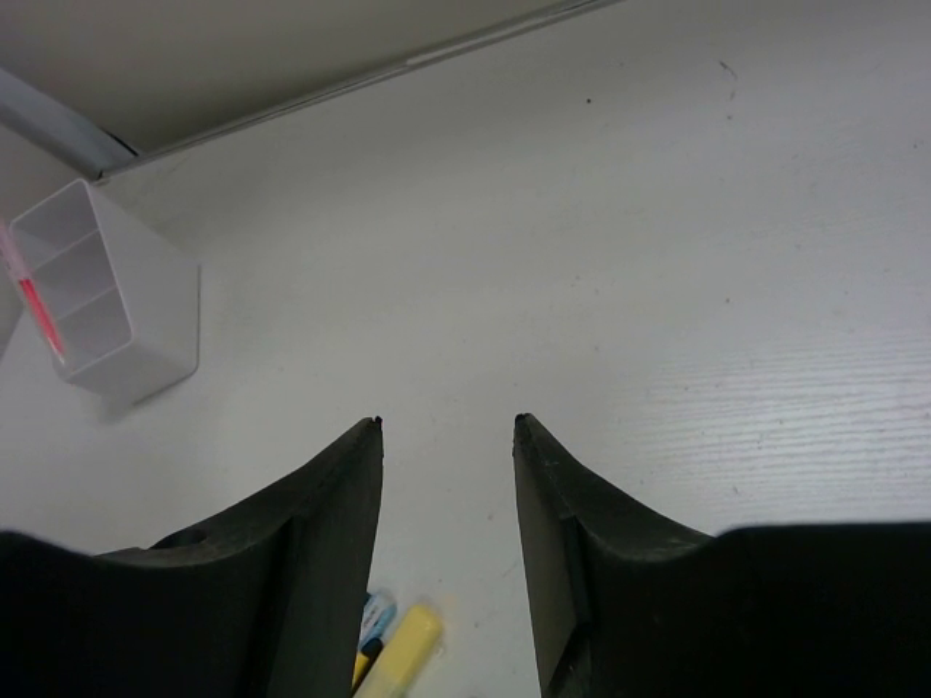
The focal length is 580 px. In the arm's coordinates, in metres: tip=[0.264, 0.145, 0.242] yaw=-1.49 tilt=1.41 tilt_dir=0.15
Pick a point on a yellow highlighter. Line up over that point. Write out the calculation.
Yellow highlighter: pixel (415, 639)
Going straight down, the gripper lands at: (621, 563)
Error right in the picture ≈ -0.123 m
Error up in the picture ≈ -0.035 m
Picture right, in the arm's axes = (cos(yaw), sin(yaw)) = (cos(-1.49), sin(-1.49)) = (0.081, -0.997)
Picture up, in the arm's axes = (-sin(yaw), cos(yaw)) = (0.997, 0.081)
Move = error right × picture right + error up × picture up = -0.123 × (0.081, -0.997) + (-0.035) × (0.997, 0.081) = (-0.045, 0.120) m
New position = tip + move = (0.264, 0.145) + (-0.045, 0.120) = (0.219, 0.265) m
Length of the move = √((-0.045)² + 0.120²) = 0.128 m
Lined up before moving (within 0.02 m)? 0.128 ≥ 0.02, so no
